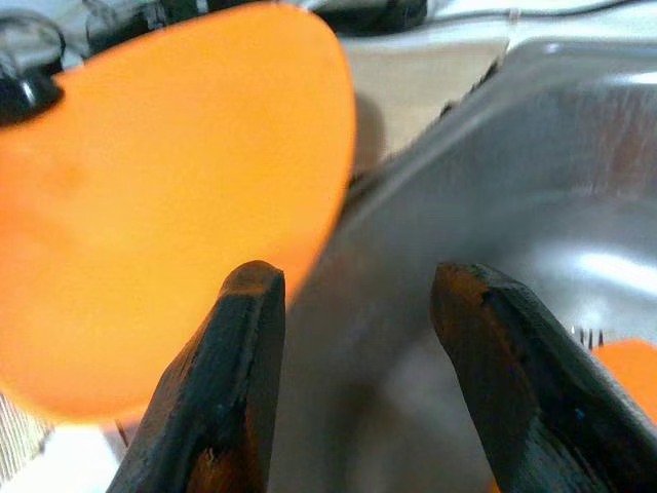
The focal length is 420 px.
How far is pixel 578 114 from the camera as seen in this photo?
11.08 inches

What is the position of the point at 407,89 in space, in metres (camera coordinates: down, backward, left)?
(-0.115, -0.311, -0.058)

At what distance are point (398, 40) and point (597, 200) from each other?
24.4cm

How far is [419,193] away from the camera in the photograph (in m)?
0.25

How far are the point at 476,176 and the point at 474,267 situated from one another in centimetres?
20.6

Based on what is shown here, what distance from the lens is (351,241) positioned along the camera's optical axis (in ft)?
0.70

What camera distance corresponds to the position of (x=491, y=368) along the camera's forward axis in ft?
0.24

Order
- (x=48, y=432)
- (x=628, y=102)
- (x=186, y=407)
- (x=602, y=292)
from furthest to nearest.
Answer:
(x=602, y=292)
(x=628, y=102)
(x=48, y=432)
(x=186, y=407)

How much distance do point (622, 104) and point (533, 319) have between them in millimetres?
280

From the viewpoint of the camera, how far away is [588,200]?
313mm

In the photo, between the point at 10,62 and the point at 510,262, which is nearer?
the point at 510,262

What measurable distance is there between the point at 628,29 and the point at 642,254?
0.17 meters

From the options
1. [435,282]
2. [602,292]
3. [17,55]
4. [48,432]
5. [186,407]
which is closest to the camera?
[186,407]

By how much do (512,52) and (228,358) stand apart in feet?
1.12

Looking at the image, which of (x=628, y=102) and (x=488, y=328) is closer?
(x=488, y=328)

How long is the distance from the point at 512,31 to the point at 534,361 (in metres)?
0.39

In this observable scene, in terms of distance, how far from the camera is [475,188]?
28.3 cm

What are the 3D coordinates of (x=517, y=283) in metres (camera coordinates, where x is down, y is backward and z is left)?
(0.008, -0.080, -0.037)

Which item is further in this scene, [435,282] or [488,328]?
[435,282]

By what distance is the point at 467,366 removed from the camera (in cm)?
8.2

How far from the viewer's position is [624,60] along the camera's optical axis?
278 mm

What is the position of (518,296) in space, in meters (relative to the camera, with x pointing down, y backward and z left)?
(0.010, -0.075, -0.034)

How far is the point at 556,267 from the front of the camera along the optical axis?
343mm
